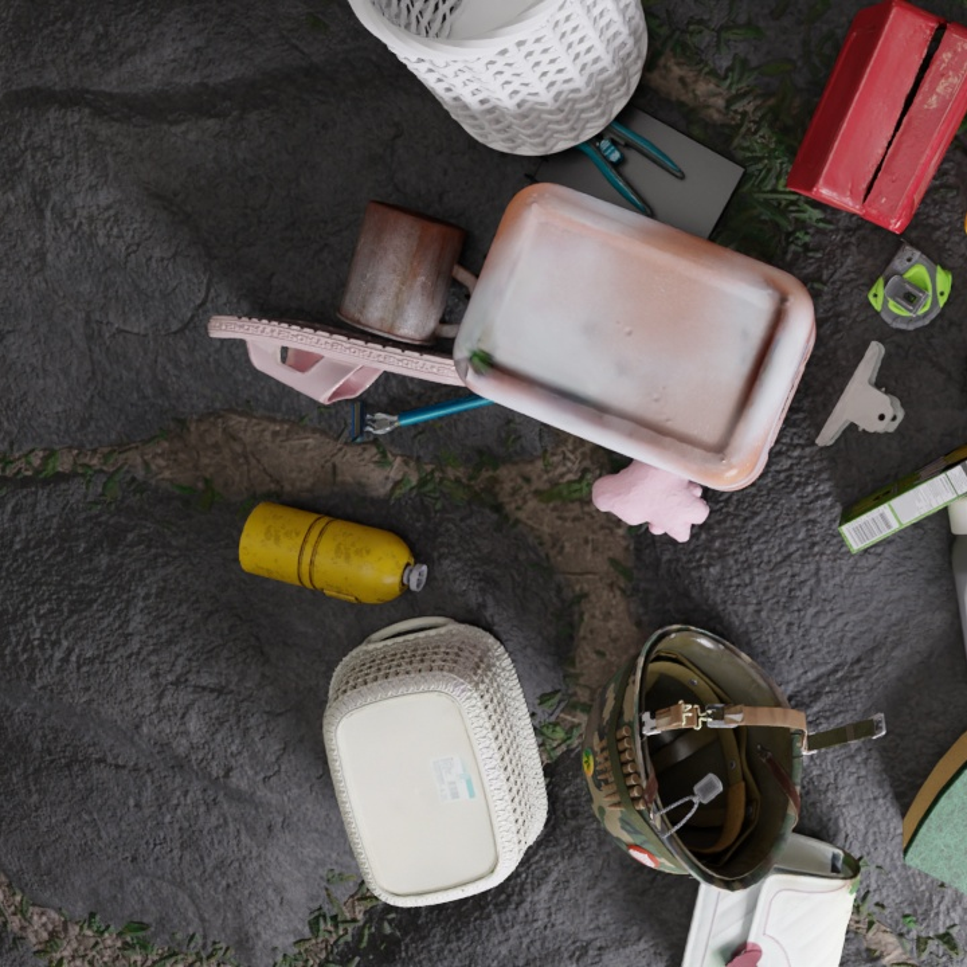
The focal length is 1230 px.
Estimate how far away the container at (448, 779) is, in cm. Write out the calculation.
Opposite edges: (399, 623), (470, 897)
Actual size ~ 25.8 cm
Size in pixels = sqrt((470 - 399)**2 + (897 - 623)**2) = 283 px
Distance = focal length * actual size / size in pixels = 1230 * 25.8 / 283 = 112.1 cm
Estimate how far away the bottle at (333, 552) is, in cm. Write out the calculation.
Opposite edges: (241, 532), (425, 579)
Actual size ~ 17.7 cm
Size in pixels = sqrt((425 - 241)**2 + (579 - 532)**2) = 190 px
Distance = focal length * actual size / size in pixels = 1230 * 17.7 / 190 = 114.6 cm
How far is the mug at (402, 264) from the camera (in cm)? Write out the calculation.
Opposite edges: (425, 215), (392, 339)
Actual size ~ 11.1 cm
Size in pixels = sqrt((425 - 392)**2 + (339 - 215)**2) = 128 px
Distance = focal length * actual size / size in pixels = 1230 * 11.1 / 128 = 106.7 cm
